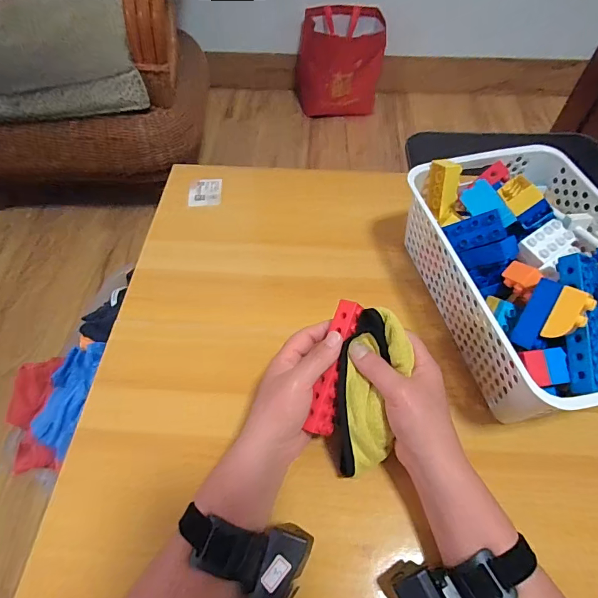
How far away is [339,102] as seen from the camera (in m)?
1.525

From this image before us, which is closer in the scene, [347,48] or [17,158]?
[17,158]

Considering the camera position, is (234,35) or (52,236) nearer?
(52,236)

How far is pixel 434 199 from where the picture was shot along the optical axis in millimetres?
485

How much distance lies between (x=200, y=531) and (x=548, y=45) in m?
2.408

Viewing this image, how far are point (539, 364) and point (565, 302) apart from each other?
0.195 feet

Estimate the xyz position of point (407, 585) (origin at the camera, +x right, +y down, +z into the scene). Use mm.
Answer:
(87, 228, 323)

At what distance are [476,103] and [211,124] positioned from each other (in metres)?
1.025

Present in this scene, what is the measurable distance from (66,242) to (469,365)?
1205mm

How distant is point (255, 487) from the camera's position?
343mm

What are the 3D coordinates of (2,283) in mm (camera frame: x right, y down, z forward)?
(-830, -42, 1157)

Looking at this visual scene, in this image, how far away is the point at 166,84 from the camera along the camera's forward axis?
3.377ft

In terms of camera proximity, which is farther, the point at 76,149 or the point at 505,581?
the point at 76,149

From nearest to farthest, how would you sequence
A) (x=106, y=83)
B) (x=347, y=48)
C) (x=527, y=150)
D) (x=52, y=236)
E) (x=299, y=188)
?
1. (x=527, y=150)
2. (x=299, y=188)
3. (x=106, y=83)
4. (x=52, y=236)
5. (x=347, y=48)

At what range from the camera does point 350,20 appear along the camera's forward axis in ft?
4.917

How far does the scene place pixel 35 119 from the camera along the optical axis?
1.027 m

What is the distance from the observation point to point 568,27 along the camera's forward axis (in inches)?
69.66

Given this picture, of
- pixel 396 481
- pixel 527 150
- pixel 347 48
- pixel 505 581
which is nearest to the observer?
pixel 505 581

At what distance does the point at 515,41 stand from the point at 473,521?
2.364 metres

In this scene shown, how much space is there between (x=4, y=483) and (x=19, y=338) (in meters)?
0.354

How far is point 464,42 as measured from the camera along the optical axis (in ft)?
6.886

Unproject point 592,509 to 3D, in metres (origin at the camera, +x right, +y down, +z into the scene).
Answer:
(0.281, 0.201, 0.383)

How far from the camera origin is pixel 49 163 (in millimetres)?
1131
